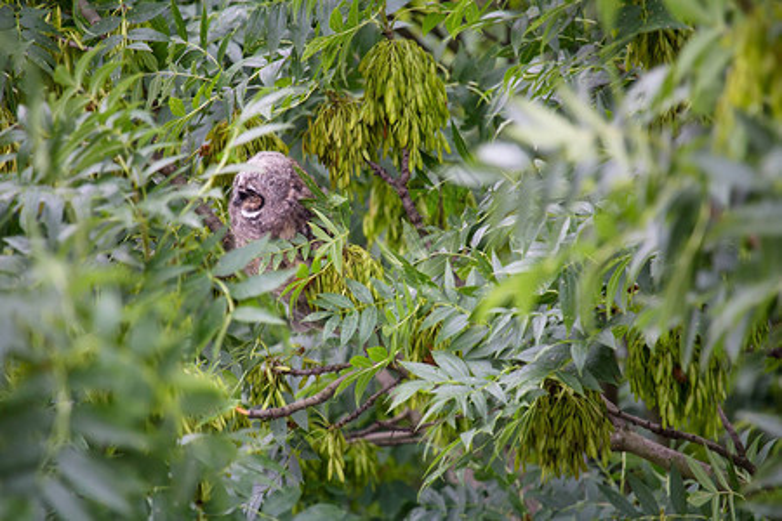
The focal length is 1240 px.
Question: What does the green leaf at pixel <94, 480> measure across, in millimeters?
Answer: About 24 millimeters, judging by the image.

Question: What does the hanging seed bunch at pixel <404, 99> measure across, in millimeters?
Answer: About 91 millimeters, judging by the image.

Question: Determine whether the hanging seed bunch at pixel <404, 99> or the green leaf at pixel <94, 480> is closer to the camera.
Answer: That would be the green leaf.

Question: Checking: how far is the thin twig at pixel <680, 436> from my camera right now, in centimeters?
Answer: 136.1 centimeters, roughly.

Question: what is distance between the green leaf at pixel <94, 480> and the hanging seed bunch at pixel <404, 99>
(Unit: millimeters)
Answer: Best guess: 628 millimeters.

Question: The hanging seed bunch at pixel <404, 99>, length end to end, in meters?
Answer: 0.138 meters end to end.

